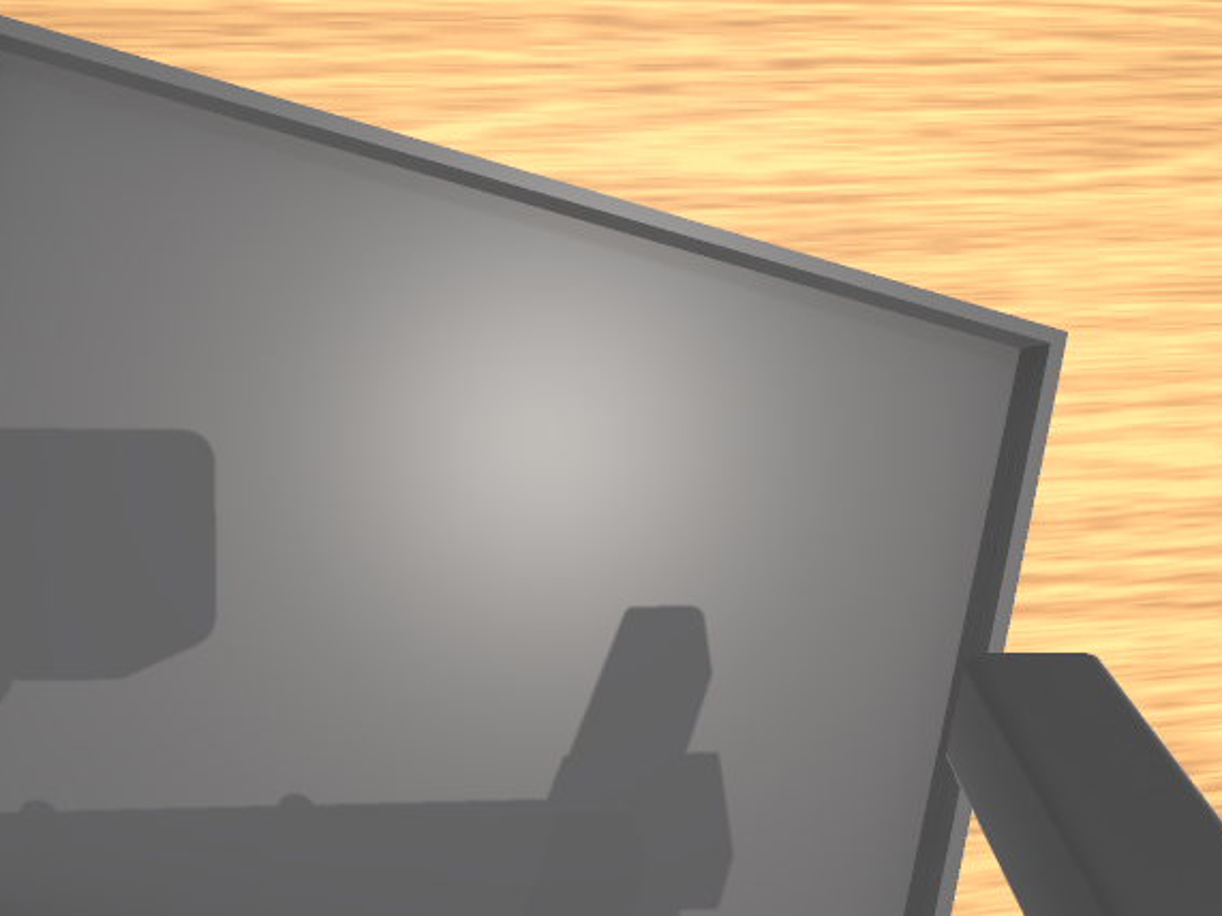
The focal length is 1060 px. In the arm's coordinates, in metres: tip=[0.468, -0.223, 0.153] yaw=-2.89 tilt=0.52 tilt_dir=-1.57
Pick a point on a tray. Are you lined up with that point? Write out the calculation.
Tray: at (396, 544)
Going straight down, the gripper lands at: (427, 602)
Offset right in the picture ≈ -0.005 m
Offset up in the picture ≈ 0.010 m
Picture right, in the arm's axes = (cos(yaw), sin(yaw)) = (cos(-2.89), sin(-2.89)) = (-0.969, -0.249)
Picture up, in the arm's axes = (-sin(yaw), cos(yaw)) = (0.249, -0.969)
Move = offset right × picture right + offset up × picture up = -0.005 × (-0.969, -0.249) + 0.010 × (0.249, -0.969) = (0.007, -0.008) m
New position = tip + move = (0.468, -0.223) + (0.007, -0.008) = (0.475, -0.231) m
Length of the move = √(0.007² + (-0.008)²) = 0.011 m
Lined up (within 0.02 m)? 0.011 < 0.02, so yes
